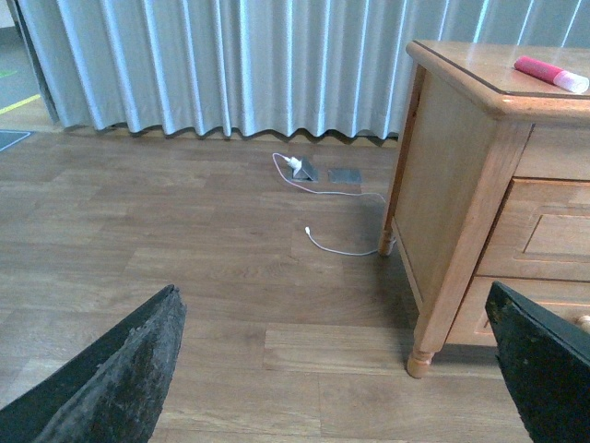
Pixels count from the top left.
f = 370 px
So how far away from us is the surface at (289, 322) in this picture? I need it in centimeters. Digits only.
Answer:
80.0
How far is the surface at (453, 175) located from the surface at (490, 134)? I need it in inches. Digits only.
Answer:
4.5
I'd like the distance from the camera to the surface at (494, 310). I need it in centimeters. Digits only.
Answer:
9.6
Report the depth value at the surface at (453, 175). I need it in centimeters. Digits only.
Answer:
51.5
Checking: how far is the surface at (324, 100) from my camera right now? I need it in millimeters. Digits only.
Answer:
1592
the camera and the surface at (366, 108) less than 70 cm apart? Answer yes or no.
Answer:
no
